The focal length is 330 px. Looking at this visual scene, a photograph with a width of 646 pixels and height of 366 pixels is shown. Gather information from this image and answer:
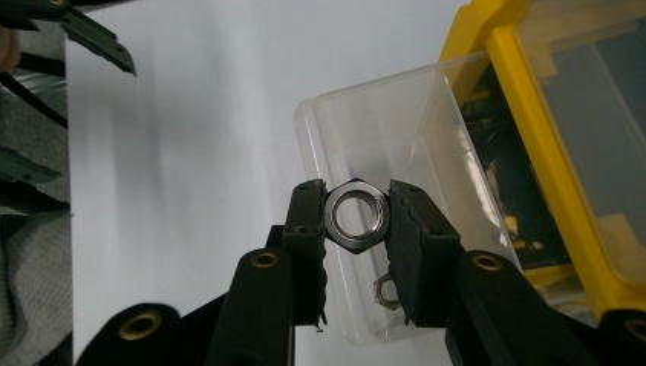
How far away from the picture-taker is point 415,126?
0.21m

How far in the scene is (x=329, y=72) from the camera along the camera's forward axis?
29.0 cm

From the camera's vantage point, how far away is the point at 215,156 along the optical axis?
27.8cm

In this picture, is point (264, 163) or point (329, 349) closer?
point (329, 349)

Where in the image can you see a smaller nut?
(386, 291)

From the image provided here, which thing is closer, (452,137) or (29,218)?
(452,137)

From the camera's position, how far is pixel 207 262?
9.98 inches

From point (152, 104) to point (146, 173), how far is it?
6.6 centimetres

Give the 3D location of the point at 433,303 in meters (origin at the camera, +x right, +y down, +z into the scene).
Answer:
(0.025, 0.027, 0.075)

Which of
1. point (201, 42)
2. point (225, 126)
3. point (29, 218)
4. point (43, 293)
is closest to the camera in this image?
point (225, 126)

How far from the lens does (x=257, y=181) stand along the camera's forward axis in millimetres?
268

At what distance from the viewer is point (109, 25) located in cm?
32.7

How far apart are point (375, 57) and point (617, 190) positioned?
214mm

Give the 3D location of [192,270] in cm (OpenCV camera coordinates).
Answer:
(-10.0, 6.7, 25.3)

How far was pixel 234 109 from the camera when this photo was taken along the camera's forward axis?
0.29 meters

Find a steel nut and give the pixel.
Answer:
(355,213)

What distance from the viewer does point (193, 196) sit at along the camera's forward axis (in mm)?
270

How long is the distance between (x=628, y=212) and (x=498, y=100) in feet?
0.41

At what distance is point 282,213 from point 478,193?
147 mm

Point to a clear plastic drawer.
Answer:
[395, 152]
